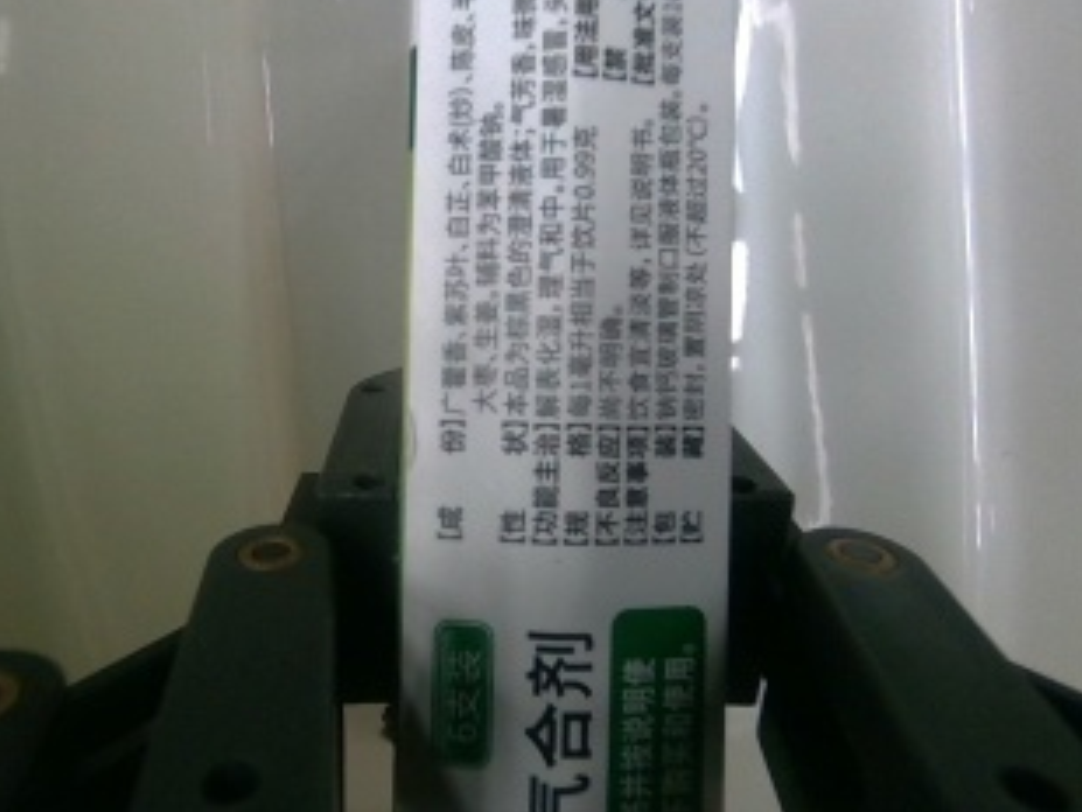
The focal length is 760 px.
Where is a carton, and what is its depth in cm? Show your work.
Position in the image: (562, 295)
Endpoints: (404, 395), (730, 401)
Size in the image = √((730 - 404)² + (401 - 395)²) = 326 px
Real size ≈ 3.0 cm
Depth = focal length · real size / size in the image = 760 · 3.0 / 326 = 7.0 cm
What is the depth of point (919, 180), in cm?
16.7
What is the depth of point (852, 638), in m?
0.06
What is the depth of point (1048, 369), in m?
0.17
